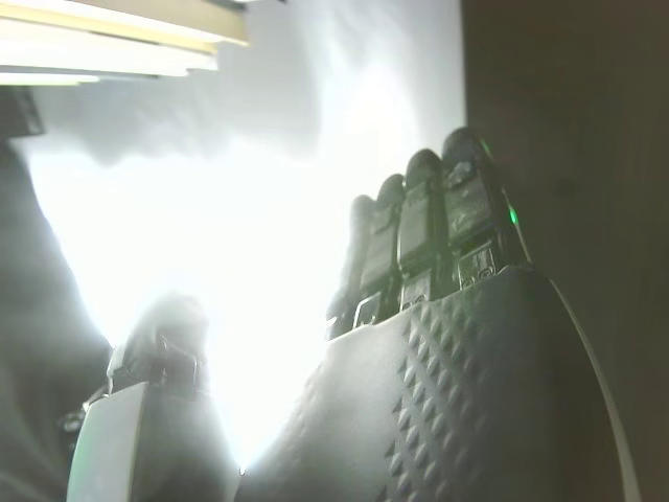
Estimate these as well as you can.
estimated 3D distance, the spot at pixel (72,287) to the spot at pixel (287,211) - 18 inches
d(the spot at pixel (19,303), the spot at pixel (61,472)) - 16 inches
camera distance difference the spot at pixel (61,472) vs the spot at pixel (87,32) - 22 inches
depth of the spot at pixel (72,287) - 23 inches
